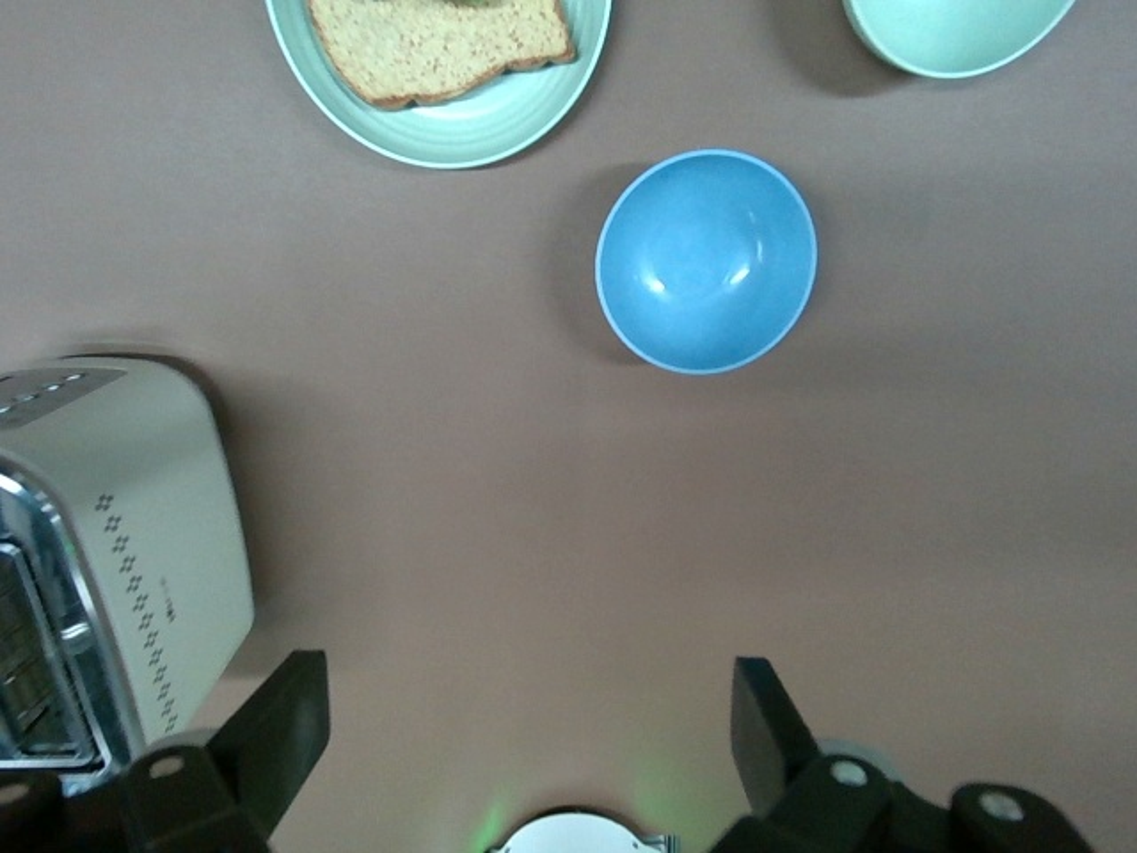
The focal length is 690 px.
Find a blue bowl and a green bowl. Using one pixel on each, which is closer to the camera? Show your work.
Blue bowl: pixel (707, 240), depth ~ 46.1 cm
Green bowl: pixel (930, 36), depth ~ 40.8 cm
Compare the depths: 40.8 < 46.1
Closer to the camera: green bowl
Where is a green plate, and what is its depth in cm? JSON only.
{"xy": [507, 114], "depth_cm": 43.2}
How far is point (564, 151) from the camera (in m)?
0.45
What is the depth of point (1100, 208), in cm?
46.1
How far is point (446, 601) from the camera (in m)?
0.57
